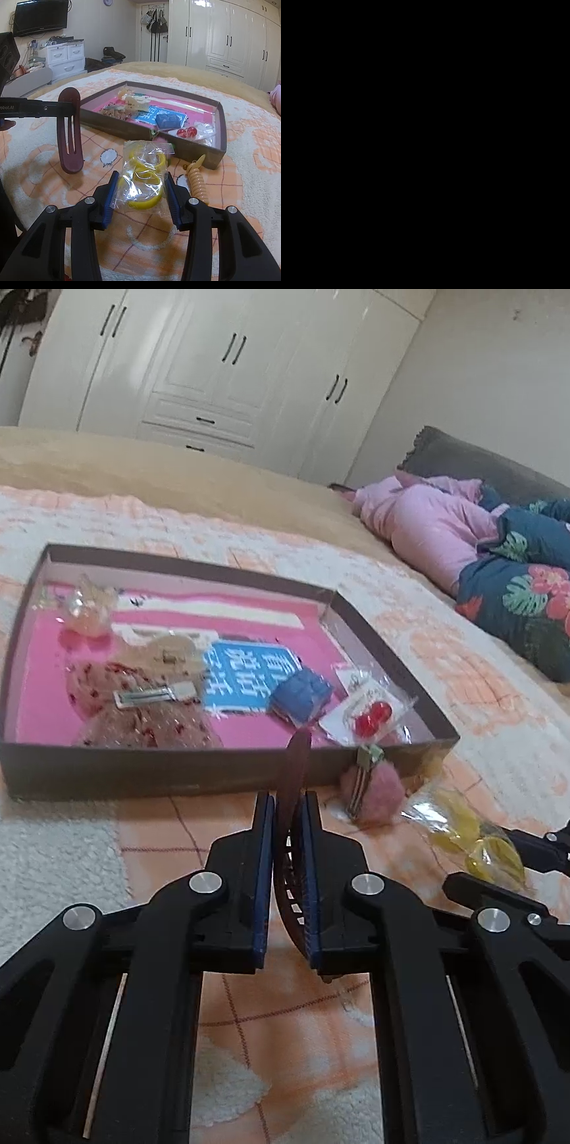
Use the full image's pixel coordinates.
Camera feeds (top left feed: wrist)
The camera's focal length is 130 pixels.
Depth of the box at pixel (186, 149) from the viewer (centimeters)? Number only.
18.1
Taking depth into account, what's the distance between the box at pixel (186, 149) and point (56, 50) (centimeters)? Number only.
160.6
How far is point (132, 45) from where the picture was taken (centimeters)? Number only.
274.0
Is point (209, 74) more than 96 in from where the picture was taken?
No.
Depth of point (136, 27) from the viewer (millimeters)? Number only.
2495
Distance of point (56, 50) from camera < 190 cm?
Yes.
